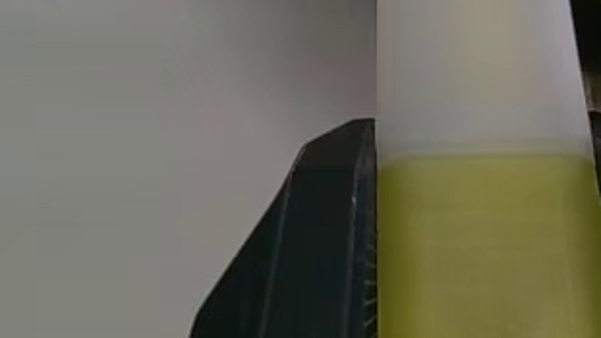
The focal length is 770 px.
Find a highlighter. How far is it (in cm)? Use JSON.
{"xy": [486, 294], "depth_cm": 7.4}
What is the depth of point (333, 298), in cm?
6.3
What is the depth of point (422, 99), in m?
0.086
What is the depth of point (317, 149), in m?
0.084
